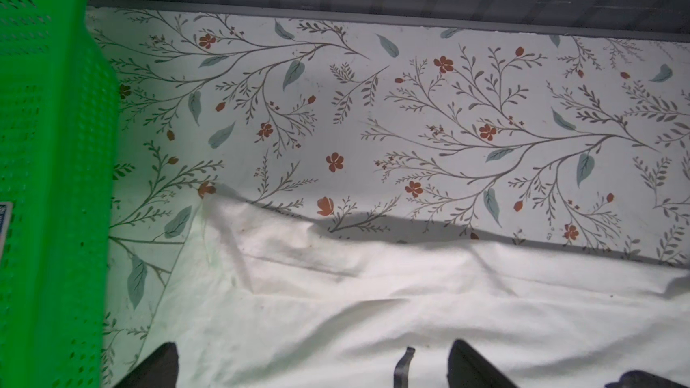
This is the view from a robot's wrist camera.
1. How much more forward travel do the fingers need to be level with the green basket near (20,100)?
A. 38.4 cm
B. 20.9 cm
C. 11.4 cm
B
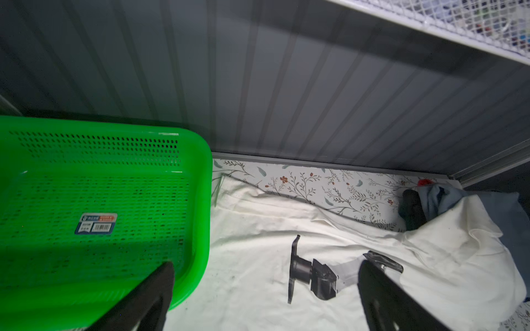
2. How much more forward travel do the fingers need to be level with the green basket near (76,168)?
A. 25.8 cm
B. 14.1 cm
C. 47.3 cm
A
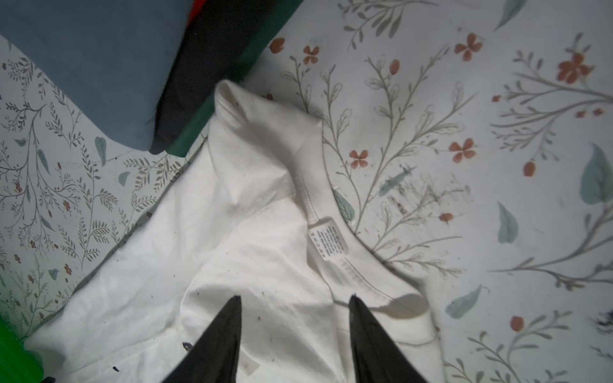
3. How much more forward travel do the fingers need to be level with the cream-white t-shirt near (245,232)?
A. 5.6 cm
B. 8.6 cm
B
